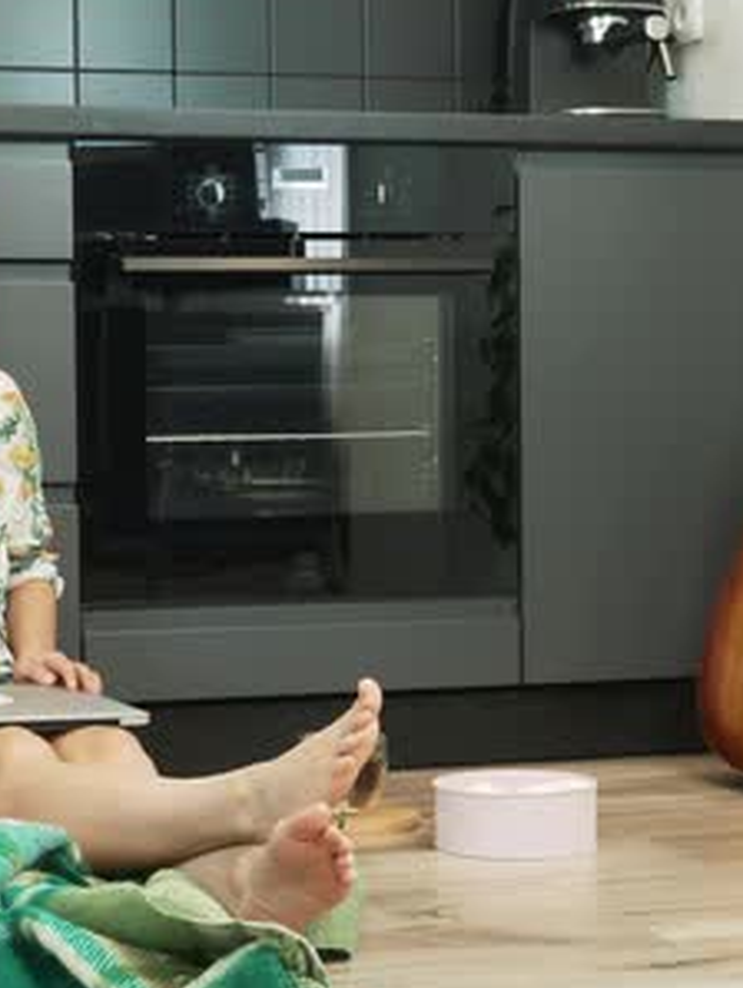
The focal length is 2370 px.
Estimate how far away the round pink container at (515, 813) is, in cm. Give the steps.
Edge pixels: (433, 813), (597, 813)
Actual span ≈ 18.7 cm
Span in pixels = 597 − 433 = 164 px
Depth = focal length × actual span / span in pixels = 2370 × 18.7 / 164 = 270.2 cm
